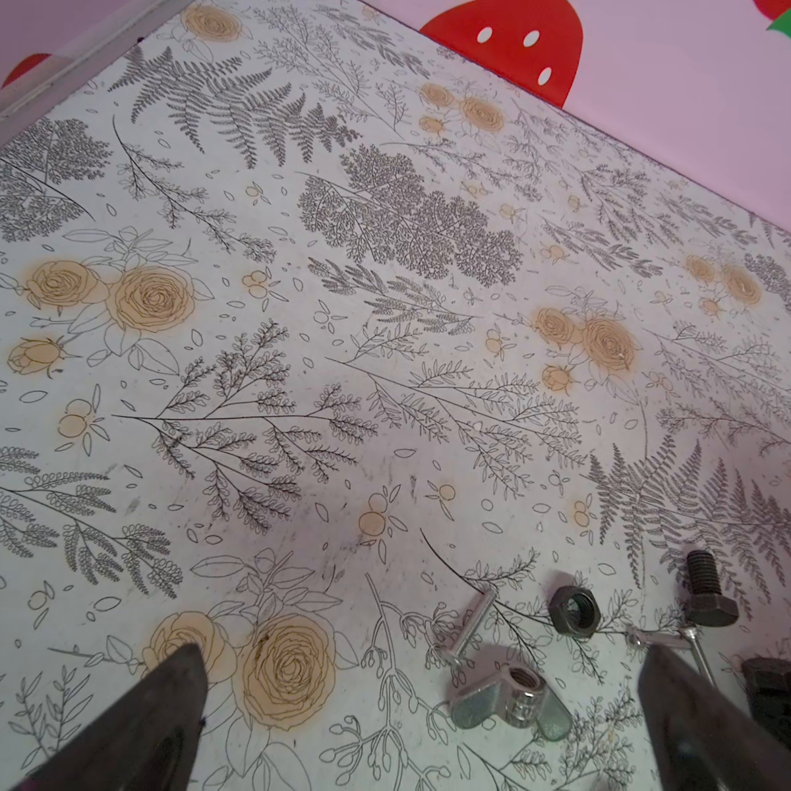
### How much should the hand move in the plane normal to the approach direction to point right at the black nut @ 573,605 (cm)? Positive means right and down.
(7.1, 9.2)

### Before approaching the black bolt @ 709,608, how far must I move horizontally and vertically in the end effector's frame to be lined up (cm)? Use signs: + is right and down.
(14.2, 9.7)

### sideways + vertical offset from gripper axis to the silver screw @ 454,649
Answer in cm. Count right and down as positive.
(1.1, 9.1)

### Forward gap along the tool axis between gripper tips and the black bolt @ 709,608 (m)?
0.095

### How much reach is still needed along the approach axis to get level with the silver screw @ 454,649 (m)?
0.069

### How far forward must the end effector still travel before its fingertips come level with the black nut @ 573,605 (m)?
0.093

